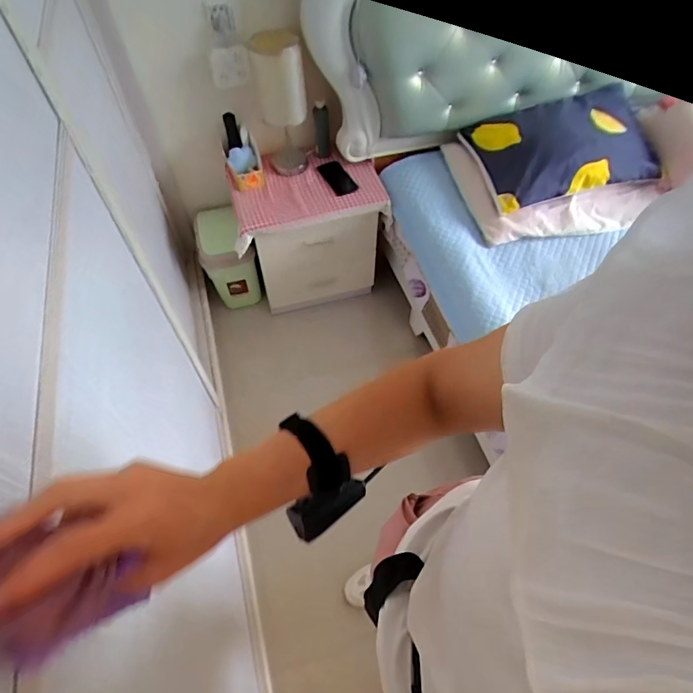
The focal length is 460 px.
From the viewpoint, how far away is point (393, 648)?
16.42 inches

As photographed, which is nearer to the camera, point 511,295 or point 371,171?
point 511,295

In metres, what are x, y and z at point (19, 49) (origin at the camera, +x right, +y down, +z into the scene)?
(-0.376, -0.342, 0.528)

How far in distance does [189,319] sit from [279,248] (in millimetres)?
409

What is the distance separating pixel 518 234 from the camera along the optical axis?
1.390m

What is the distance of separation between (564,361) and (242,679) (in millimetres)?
946

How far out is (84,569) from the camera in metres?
0.256

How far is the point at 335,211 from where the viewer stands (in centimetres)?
140.7

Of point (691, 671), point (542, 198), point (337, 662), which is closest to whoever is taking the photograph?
point (691, 671)

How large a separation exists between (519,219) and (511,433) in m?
1.302

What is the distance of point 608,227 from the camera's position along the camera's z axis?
1.419 meters

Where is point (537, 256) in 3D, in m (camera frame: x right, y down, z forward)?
(0.565, -0.265, 1.359)

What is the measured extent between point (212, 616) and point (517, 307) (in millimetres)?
1021

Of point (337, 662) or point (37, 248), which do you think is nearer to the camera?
point (37, 248)

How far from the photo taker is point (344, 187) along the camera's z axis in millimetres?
1516

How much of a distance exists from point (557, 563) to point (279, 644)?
127.0 cm

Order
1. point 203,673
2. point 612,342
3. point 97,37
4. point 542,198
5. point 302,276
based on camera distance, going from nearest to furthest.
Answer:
point 612,342 < point 203,673 < point 97,37 < point 542,198 < point 302,276

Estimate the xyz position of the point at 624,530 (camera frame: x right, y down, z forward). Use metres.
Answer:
(0.116, 0.077, 0.192)

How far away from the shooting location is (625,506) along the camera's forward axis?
0.192m

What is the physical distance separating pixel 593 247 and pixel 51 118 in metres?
1.372

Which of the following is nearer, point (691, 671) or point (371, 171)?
point (691, 671)

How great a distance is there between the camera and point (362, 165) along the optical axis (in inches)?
58.80

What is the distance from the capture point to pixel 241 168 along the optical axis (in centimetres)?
139.9
